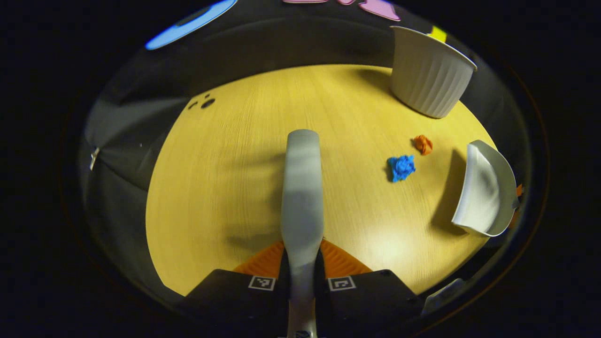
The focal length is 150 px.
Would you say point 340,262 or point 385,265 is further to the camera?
point 385,265

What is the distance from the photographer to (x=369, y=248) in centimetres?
15.6

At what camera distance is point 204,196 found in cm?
21.1

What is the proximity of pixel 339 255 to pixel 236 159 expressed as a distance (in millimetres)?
216

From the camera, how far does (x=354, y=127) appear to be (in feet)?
0.787

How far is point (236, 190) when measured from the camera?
21.1 cm

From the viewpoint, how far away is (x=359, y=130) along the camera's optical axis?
0.775 feet

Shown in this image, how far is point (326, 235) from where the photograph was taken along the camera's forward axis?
17.2 centimetres

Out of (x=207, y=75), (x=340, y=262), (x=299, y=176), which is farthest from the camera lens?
(x=207, y=75)

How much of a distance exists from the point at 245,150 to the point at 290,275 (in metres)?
0.217

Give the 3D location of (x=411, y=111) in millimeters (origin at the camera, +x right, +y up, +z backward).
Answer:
(262, 164, -255)

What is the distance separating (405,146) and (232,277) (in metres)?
0.303

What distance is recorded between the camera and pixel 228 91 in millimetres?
356

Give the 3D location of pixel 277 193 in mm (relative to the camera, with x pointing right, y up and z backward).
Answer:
(-31, -31, -203)

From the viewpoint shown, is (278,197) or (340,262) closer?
(340,262)

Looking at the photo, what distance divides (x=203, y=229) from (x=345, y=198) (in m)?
0.224

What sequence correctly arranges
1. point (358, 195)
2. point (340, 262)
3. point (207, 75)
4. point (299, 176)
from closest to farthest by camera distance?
point (340, 262), point (299, 176), point (358, 195), point (207, 75)

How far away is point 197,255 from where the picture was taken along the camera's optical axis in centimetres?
16.6

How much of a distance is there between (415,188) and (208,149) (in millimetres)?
380

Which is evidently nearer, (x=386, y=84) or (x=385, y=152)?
(x=385, y=152)

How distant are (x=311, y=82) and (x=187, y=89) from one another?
0.423 m

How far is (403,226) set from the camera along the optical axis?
0.162m

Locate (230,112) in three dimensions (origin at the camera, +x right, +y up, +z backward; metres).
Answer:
(-0.161, 0.159, -0.296)
